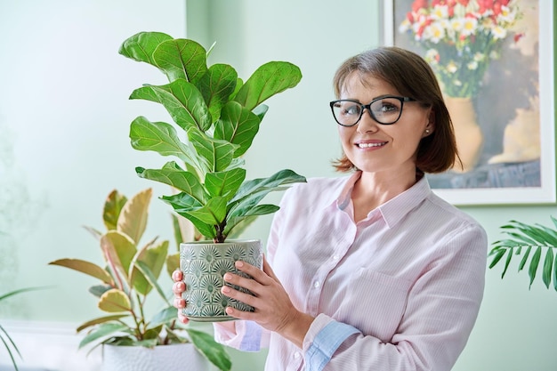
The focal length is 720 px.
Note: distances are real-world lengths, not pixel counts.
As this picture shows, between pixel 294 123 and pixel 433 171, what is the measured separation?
126 cm

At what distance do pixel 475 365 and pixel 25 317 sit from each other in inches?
77.7

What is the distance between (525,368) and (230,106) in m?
1.79

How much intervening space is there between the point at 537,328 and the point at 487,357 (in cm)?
21

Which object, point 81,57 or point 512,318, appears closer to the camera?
point 512,318

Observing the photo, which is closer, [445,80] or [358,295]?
[358,295]

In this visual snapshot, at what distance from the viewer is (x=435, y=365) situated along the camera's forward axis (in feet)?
4.87

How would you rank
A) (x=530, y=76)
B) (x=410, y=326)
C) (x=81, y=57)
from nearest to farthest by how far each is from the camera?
(x=410, y=326)
(x=530, y=76)
(x=81, y=57)

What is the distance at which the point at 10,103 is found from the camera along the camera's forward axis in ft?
10.8

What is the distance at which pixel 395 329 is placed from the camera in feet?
5.10

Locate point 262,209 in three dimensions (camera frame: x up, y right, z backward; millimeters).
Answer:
(-47, -32, -1398)

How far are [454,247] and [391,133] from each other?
0.28 meters

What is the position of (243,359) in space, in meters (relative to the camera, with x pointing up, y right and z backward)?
(-0.73, -0.15, -2.99)

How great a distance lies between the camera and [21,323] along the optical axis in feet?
10.7

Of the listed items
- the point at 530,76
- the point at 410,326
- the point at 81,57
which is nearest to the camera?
the point at 410,326

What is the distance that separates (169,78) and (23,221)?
7.16ft

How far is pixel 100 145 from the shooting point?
3.15 metres

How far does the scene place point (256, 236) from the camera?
3021mm

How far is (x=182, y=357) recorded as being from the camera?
264cm

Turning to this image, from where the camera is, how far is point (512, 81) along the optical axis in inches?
104

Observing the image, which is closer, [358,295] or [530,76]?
[358,295]

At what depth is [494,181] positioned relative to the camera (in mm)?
2660

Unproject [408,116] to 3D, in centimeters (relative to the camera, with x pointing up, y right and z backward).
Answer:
(15, 29, -159)
